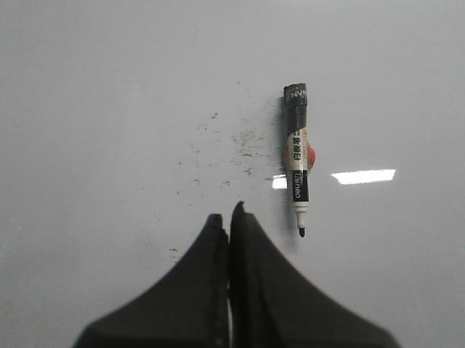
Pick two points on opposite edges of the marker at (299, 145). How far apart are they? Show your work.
True size ≈ 13.5 cm
Edge pixels: (299, 83), (299, 233)
Size in pixels = 233 - 83 = 150 px
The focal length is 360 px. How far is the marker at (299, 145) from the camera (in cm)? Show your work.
Distance = focal length * true size / size in pixels = 360 * 13.5 / 150 = 32.4 cm
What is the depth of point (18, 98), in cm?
36.1
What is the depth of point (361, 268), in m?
0.32
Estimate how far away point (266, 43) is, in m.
0.36
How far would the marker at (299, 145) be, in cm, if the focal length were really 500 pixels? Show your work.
Distance = focal length * true size / size in pixels = 500 * 13.5 / 150 = 45.0 cm
